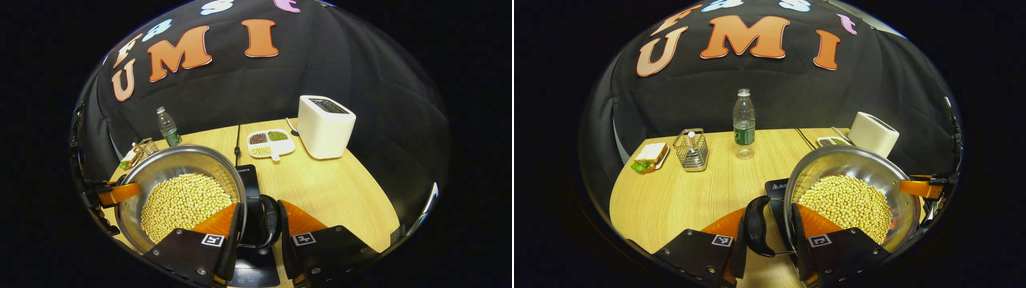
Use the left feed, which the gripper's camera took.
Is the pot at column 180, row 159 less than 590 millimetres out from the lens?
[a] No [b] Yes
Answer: b
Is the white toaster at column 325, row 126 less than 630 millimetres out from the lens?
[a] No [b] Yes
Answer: b
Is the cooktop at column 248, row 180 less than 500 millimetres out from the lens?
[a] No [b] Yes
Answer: b
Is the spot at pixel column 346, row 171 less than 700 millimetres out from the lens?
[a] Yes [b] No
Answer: a
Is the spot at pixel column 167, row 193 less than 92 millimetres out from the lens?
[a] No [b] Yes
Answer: a
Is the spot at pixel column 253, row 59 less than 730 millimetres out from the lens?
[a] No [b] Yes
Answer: b
